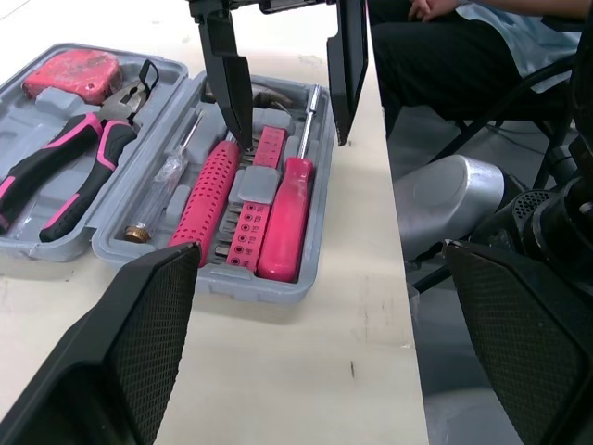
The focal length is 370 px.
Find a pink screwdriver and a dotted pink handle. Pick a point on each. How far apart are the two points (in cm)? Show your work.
Pink screwdriver: at (288, 218), depth: about 21.1 cm
Dotted pink handle: at (208, 199), depth: about 21.7 cm
Gap in the image plane: about 4.9 cm
Depth gap = 21.7 - 21.1 = 0.6 cm
Distance = sqrt(gap in the image plane^2 + depth gap^2) = sqrt(4.9^2 + 0.6^2) = 4.9 cm
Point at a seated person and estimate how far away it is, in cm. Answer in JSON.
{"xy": [482, 46], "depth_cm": 85.4}
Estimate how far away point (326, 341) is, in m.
0.191
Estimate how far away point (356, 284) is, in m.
0.215
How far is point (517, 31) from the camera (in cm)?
85.6
